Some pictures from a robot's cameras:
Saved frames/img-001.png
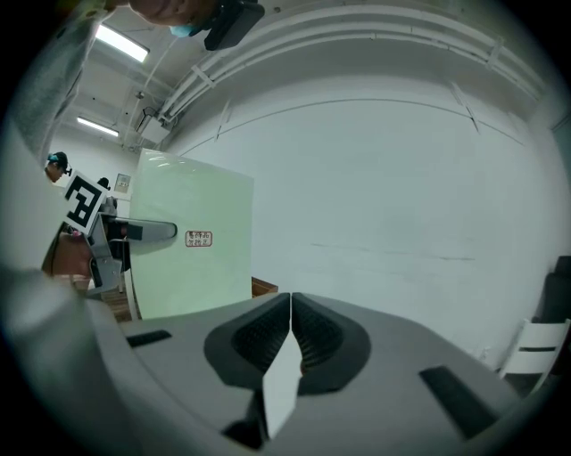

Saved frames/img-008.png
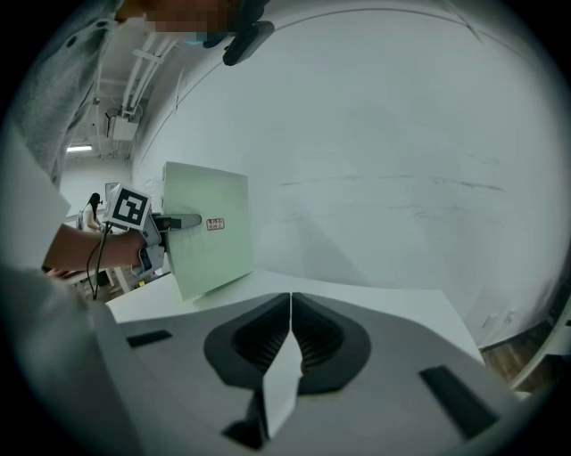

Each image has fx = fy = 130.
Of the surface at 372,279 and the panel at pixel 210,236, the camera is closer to the panel at pixel 210,236.
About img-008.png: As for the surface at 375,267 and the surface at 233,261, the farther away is the surface at 375,267.
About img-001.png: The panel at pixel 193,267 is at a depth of 226 mm.
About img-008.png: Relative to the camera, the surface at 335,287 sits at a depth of 362 mm.
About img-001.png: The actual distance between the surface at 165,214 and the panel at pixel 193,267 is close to 111 mm.
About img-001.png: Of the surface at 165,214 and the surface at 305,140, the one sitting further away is the surface at 305,140.
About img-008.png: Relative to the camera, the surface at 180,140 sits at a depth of 841 mm.
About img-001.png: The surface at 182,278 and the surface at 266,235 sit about 649 mm from each other.
